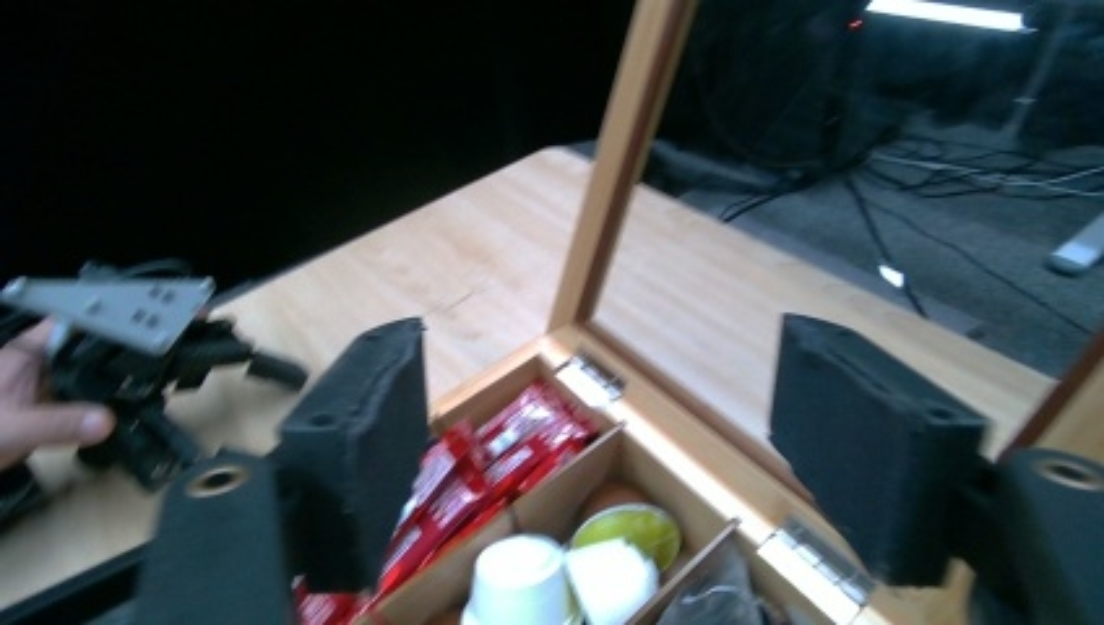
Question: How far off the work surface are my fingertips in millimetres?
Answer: roughly 234 mm

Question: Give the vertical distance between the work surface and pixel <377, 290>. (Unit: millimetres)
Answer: roughly 0 mm

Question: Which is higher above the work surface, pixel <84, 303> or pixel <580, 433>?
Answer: pixel <84, 303>

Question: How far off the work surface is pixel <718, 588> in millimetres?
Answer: roughly 84 mm

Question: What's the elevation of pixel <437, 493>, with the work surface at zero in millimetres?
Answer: roughly 79 mm

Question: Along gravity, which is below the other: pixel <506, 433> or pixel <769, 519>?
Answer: pixel <506, 433>

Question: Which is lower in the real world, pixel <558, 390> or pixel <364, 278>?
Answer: pixel <364, 278>

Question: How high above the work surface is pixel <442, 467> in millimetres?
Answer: roughly 81 mm

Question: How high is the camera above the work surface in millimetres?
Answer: roughly 319 mm

